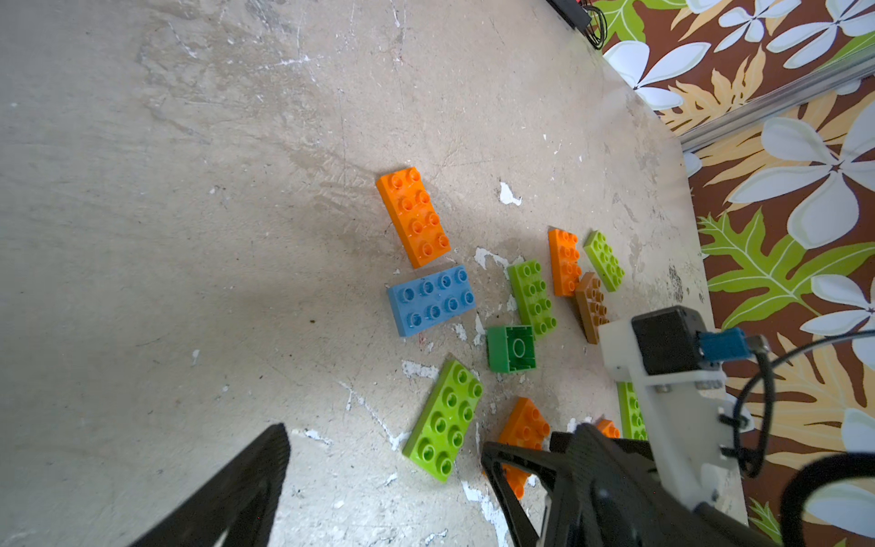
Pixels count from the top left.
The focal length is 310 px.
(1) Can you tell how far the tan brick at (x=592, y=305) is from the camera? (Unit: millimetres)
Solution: It's roughly 301 mm from the lens.
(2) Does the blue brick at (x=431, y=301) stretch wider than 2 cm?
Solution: Yes
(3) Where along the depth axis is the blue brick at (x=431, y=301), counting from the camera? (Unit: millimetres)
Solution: Roughly 209 mm.
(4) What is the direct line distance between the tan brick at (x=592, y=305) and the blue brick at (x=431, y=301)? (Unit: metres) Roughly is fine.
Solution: ~0.18 m
